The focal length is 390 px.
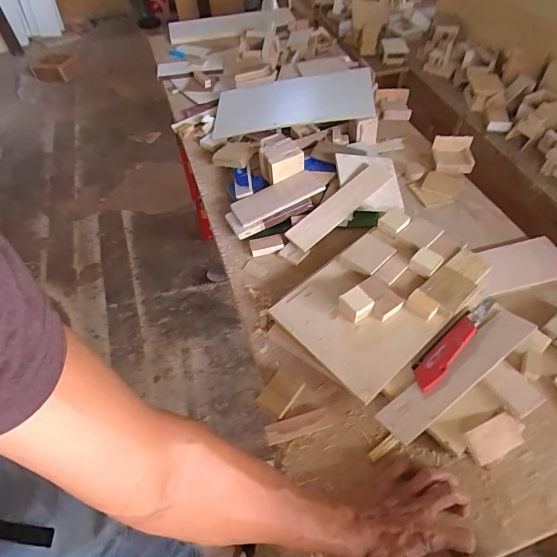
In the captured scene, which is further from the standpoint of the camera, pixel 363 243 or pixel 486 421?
pixel 363 243

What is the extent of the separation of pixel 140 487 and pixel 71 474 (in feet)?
0.145

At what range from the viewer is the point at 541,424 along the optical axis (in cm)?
49.7

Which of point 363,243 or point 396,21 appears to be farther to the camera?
point 396,21

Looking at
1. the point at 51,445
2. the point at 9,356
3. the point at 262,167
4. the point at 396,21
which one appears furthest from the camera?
the point at 396,21

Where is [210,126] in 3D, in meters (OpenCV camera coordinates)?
(-0.161, -0.360, 0.914)

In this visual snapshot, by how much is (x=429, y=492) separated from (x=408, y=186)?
0.550 m

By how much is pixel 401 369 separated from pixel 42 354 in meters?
0.439

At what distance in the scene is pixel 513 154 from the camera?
81.3 centimetres

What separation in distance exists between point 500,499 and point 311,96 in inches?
35.57

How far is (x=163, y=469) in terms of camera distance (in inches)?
10.54

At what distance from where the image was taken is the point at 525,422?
0.501m

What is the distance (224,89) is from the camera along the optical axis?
100.9 centimetres

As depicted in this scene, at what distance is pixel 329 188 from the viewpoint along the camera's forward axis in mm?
754

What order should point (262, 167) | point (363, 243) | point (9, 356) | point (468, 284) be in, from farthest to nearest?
point (262, 167)
point (363, 243)
point (468, 284)
point (9, 356)

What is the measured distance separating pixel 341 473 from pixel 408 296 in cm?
25.7

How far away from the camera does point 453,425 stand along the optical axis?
482 mm

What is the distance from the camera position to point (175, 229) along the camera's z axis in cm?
174.6

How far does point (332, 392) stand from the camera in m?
0.540

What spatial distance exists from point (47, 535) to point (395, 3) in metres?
1.475

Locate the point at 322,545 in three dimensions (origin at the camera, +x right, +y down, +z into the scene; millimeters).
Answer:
(41, 251, 362)

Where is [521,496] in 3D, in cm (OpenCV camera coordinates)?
(28.4, 25.5, 45.2)
